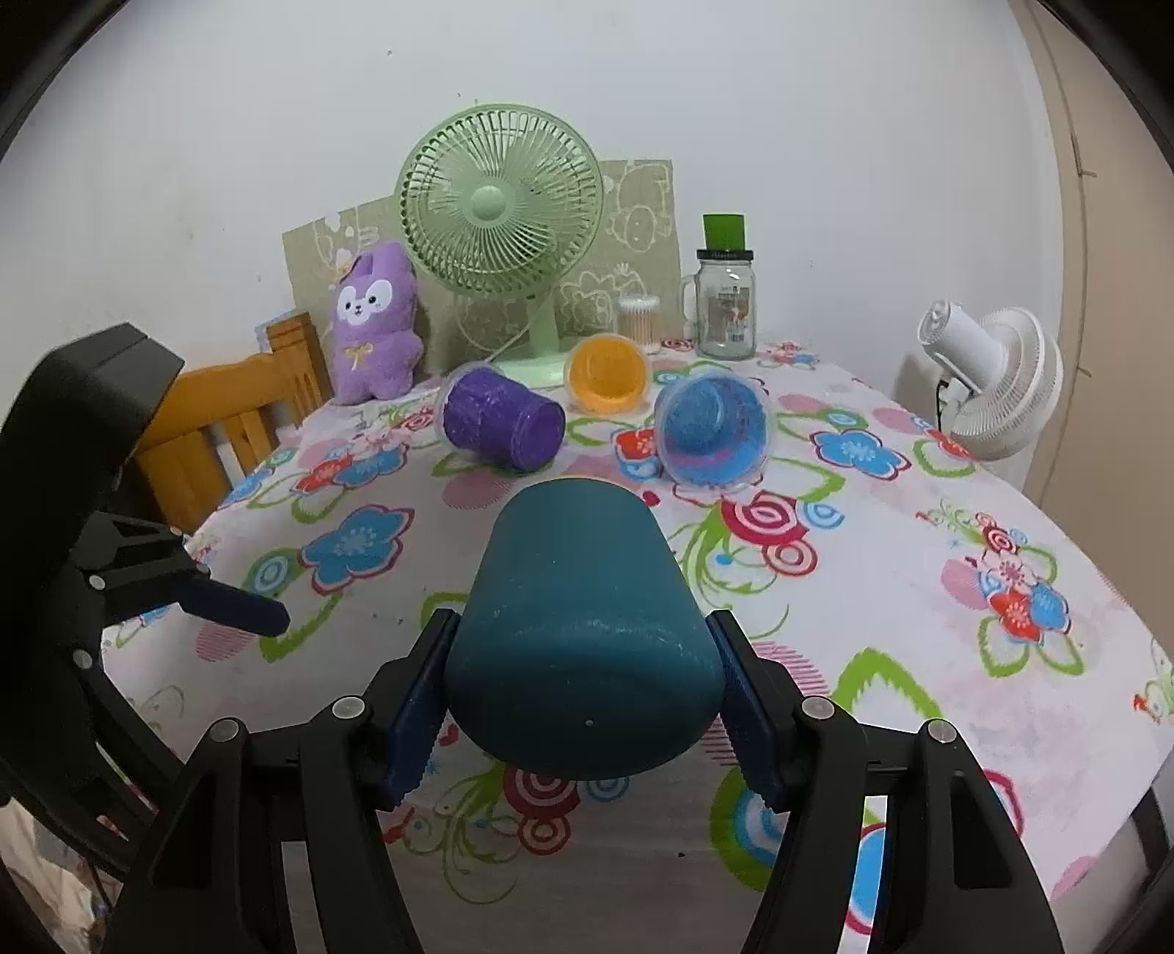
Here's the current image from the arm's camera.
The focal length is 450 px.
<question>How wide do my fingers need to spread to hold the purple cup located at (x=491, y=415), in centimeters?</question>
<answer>around 6.2 centimeters</answer>
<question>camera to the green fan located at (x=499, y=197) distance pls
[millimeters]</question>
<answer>around 352 millimeters</answer>
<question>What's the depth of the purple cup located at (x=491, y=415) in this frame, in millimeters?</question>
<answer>around 313 millimeters</answer>
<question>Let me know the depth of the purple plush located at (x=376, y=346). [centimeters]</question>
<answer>around 52.6 centimeters</answer>
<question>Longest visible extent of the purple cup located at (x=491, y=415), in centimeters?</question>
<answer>around 10.0 centimeters</answer>
